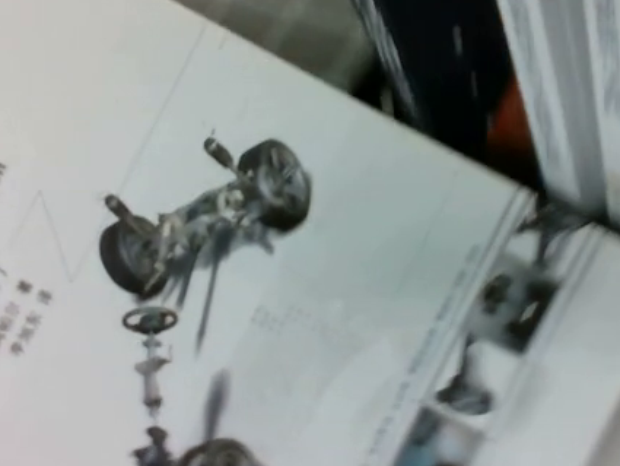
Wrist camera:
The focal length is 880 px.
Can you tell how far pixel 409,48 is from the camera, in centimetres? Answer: 27.6 centimetres.
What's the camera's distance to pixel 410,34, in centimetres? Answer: 27.3 centimetres.
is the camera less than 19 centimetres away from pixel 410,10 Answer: No.
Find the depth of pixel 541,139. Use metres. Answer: 0.266 metres.
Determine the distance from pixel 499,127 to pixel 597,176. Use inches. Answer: 2.1 inches.
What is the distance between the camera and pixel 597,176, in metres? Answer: 0.273 metres.
